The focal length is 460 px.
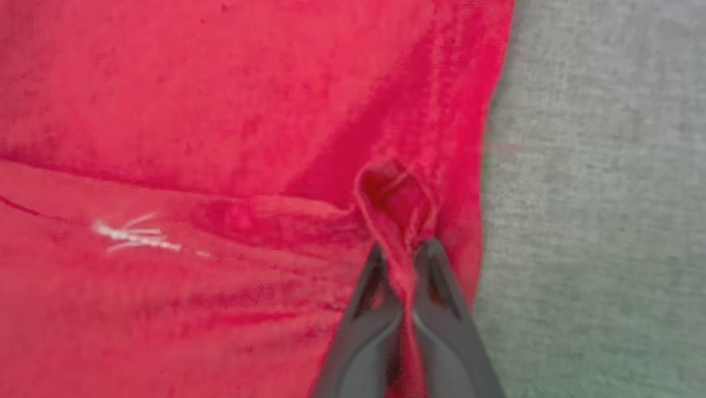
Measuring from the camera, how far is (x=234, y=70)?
0.401ft

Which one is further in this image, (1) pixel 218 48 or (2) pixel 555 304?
(1) pixel 218 48

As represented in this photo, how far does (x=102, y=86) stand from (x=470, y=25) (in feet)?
0.313

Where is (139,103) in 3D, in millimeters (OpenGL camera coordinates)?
(-54, 24, -124)

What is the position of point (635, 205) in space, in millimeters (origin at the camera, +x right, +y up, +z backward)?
(60, -1, -93)

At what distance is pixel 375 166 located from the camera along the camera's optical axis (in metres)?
0.105

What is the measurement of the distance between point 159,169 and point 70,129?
0.028m

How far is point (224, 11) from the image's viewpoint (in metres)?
0.128

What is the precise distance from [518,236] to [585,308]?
2.0 cm

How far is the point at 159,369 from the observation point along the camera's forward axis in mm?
102

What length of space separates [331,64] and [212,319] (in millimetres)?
66

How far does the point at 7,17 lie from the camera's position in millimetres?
136

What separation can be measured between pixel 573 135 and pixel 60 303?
0.122 m

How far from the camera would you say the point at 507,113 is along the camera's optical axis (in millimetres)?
105

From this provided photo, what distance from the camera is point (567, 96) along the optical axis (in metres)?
0.103

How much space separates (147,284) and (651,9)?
0.441 feet

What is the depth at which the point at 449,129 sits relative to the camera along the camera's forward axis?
104 millimetres

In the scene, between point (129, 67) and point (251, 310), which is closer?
point (251, 310)

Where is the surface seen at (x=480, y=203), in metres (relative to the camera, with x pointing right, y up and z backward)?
(0.028, -0.001, -0.100)

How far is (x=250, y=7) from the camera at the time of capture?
127 millimetres

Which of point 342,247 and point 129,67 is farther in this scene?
point 129,67
